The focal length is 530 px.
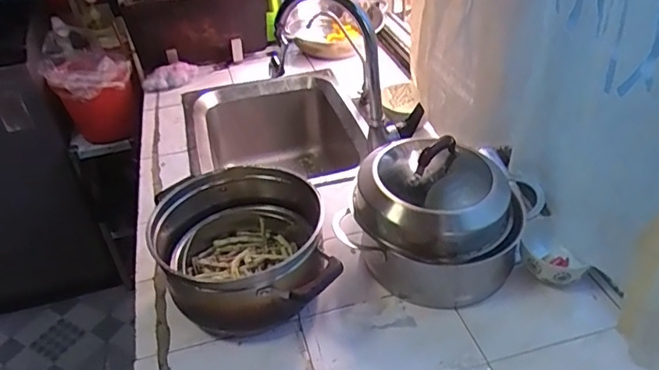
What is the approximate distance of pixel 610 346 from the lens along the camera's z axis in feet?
2.266

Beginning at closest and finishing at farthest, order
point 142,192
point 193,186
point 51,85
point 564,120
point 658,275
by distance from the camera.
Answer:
point 658,275
point 564,120
point 193,186
point 142,192
point 51,85

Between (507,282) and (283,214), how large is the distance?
356 mm

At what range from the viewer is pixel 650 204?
0.596m

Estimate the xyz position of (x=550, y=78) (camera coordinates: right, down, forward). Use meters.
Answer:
(0.305, -0.148, 0.735)

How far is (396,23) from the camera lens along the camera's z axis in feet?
5.493

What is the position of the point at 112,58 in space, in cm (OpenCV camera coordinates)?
(-53.6, -31.1, 130.7)

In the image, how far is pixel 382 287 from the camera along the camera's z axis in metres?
0.778

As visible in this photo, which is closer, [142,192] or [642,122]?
[642,122]

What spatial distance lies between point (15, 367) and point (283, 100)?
3.480 ft

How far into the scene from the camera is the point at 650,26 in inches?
21.00

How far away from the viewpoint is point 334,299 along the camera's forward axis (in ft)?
2.546

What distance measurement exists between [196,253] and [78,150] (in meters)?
0.733

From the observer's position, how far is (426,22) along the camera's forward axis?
977 mm

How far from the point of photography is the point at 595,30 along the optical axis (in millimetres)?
618

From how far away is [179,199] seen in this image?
2.623 feet

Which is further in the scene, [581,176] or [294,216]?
[294,216]

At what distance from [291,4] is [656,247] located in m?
0.662

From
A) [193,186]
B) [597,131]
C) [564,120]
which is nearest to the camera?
[597,131]

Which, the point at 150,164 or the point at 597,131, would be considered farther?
the point at 150,164

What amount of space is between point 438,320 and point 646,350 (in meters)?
0.254

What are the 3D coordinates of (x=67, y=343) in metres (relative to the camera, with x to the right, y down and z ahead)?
(-0.749, 0.452, 1.517)

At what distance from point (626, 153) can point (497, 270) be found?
0.237 meters
